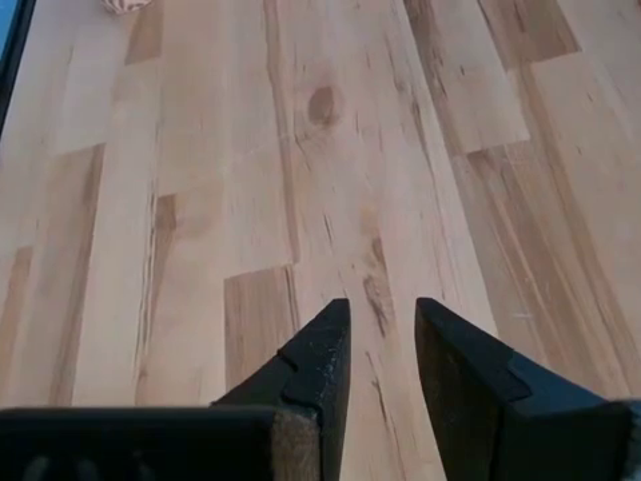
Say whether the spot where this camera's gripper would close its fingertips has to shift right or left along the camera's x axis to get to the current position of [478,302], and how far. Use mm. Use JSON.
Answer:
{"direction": "right", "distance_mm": 57}

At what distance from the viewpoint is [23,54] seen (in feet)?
1.248

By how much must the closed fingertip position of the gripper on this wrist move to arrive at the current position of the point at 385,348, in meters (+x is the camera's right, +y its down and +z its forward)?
(0.014, 0.032, 0.093)

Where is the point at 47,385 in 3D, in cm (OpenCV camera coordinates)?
(-14.9, 7.9, 24.3)

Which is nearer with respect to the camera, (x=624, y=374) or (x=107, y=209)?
(x=624, y=374)

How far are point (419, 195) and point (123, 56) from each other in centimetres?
26.4

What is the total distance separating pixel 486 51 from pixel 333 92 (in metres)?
0.096

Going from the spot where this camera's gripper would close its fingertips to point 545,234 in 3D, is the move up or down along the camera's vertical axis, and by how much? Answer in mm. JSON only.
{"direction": "up", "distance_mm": 22}

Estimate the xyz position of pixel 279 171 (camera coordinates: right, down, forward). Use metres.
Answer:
(-0.024, -0.041, 0.259)

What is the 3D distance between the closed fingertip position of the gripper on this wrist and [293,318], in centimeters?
11.8

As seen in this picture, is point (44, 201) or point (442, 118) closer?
point (442, 118)

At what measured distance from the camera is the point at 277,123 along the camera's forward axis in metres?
0.275

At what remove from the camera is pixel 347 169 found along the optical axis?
247 millimetres

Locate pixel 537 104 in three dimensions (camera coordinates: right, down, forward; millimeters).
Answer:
(119, -74, 230)

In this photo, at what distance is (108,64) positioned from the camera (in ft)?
1.130

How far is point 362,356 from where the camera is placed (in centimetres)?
20.3

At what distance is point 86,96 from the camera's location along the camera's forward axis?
33.5 centimetres

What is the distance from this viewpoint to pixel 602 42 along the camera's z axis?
23.5cm

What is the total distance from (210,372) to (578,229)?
193 millimetres

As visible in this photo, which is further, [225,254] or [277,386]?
[225,254]

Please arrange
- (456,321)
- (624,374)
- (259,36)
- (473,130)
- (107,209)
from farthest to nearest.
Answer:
(259,36), (107,209), (473,130), (624,374), (456,321)

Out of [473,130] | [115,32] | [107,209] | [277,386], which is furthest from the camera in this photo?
[115,32]

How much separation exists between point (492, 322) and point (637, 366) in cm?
5.9

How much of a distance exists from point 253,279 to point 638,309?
182 millimetres

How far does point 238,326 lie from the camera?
0.226 m

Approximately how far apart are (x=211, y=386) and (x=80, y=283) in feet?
0.366

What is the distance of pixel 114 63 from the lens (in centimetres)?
34.3
